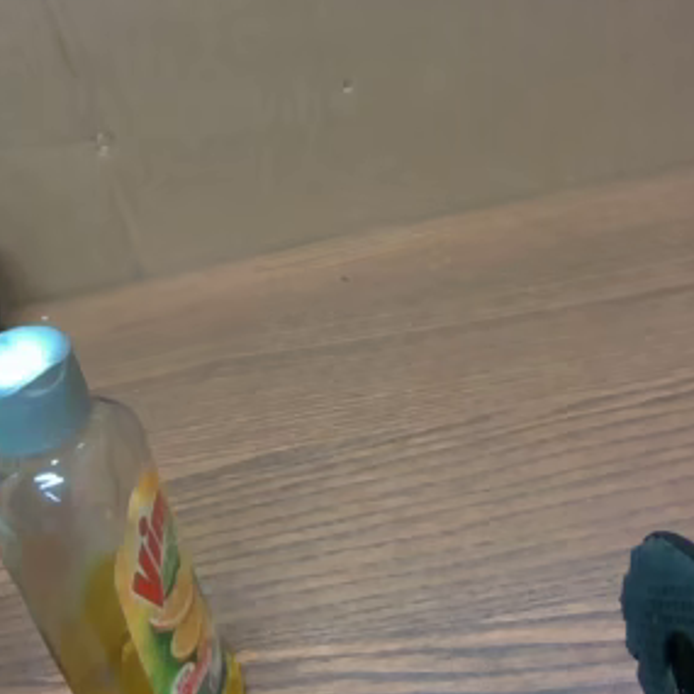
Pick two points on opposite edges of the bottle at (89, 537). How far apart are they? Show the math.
Actual size ≈ 4.8 cm
Edges: (7, 571), (165, 507)
Size in the image = √((165 - 7)² + (571 - 507)²) = 170 px
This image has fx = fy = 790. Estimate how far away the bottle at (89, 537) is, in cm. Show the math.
Distance = focal length · actual size / size in the image = 790 · 4.8 / 170 = 22.3 cm
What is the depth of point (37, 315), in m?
0.651
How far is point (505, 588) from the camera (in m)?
0.300
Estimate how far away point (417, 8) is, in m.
0.550
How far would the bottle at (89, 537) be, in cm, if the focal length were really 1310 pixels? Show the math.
Distance = focal length · actual size / size in the image = 1310 · 4.8 / 170 = 37.0 cm
